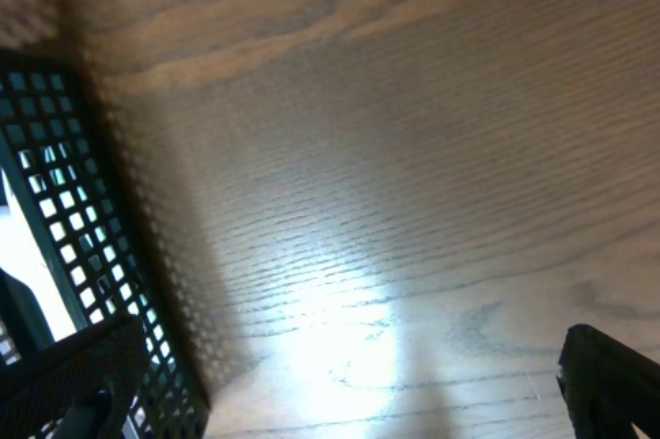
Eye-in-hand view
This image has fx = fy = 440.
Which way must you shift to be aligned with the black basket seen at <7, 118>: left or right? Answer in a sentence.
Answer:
With the gripper as reference, the black basket seen at <7, 118> sits to the left.
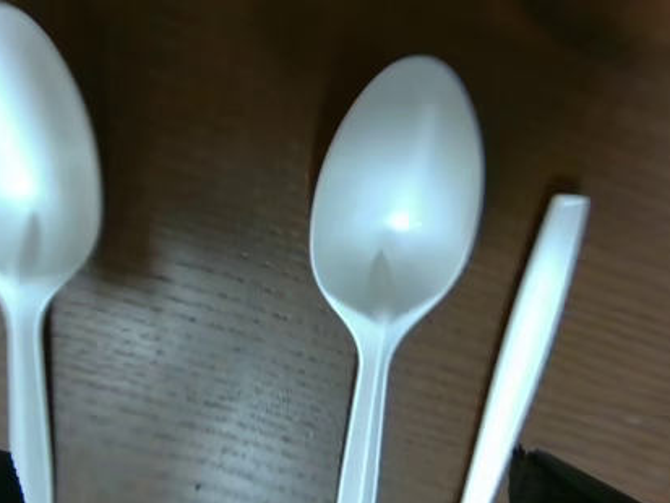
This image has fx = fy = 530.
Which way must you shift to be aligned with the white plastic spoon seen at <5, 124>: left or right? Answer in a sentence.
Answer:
With the gripper as reference, the white plastic spoon seen at <5, 124> sits to the left.
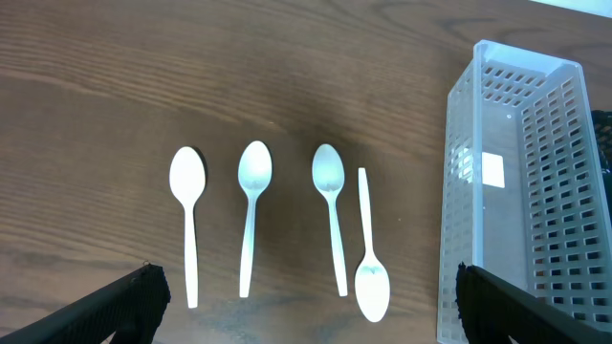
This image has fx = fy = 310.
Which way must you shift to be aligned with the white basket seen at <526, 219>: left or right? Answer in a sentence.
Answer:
With the gripper as reference, the white basket seen at <526, 219> sits to the right.
